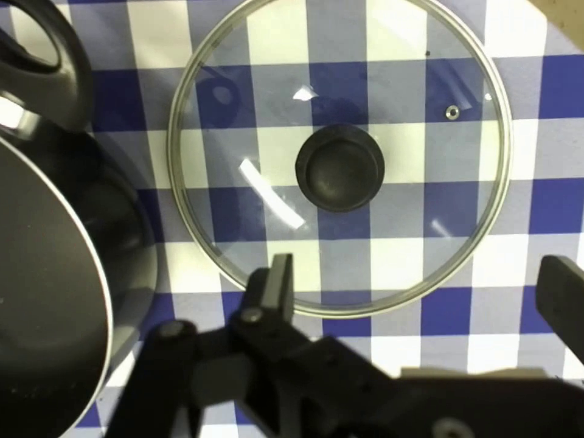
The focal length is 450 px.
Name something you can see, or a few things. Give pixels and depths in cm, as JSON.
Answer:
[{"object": "lid", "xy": [340, 167], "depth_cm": 27.1}]

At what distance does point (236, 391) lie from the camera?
11.6 centimetres

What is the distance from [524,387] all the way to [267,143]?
26.1 cm

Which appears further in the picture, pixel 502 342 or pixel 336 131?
pixel 502 342

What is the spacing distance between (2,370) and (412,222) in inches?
13.95

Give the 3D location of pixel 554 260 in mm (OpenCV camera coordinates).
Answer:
(89, 14, 144)

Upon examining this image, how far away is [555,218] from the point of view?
1.056 ft

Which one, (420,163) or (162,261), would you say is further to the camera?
(162,261)

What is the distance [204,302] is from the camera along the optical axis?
0.369 m

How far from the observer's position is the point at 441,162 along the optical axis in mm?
317

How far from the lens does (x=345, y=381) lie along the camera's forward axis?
0.281ft

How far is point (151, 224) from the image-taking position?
1.160 feet

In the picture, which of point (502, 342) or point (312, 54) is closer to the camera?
point (312, 54)

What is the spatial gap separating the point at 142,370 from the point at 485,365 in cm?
34.2

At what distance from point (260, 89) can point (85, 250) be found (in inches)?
7.38

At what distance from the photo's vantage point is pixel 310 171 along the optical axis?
27.5 cm

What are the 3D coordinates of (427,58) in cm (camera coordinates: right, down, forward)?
(9.2, -11.0, 29.8)

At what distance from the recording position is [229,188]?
0.339 metres
